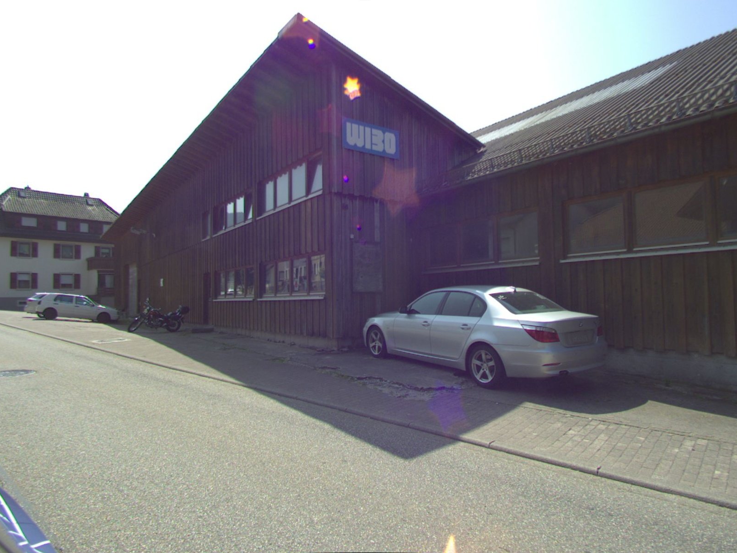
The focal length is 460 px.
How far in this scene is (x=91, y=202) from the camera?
5272cm

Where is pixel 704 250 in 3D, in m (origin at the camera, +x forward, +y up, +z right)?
(6.71, 0.37, 4.90)

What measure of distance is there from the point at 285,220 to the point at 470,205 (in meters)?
4.97

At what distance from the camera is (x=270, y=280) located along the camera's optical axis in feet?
46.4

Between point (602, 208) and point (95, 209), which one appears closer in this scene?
point (602, 208)

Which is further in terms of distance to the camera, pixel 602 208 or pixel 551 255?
pixel 602 208

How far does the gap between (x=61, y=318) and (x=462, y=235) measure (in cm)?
2250

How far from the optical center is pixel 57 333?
17.2 metres

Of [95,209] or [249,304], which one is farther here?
[95,209]

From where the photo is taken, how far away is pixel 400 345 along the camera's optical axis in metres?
8.54

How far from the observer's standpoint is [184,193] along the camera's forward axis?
21247mm

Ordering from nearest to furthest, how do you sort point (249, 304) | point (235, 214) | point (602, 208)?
1. point (602, 208)
2. point (249, 304)
3. point (235, 214)

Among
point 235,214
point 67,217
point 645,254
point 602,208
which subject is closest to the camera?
point 645,254

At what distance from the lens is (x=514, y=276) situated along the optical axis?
30.9 feet

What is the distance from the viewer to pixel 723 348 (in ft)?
21.5

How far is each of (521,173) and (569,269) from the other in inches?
83.2

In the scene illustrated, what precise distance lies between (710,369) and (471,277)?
4.72m

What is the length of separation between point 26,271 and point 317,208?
46.5m

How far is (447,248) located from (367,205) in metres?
2.80

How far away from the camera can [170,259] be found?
76.4ft

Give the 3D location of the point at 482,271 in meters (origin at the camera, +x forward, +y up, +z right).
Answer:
(10.15, 0.11, 2.50)

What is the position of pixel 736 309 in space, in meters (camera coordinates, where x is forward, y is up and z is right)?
(6.42, -0.45, 5.14)

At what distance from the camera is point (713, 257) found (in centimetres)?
665
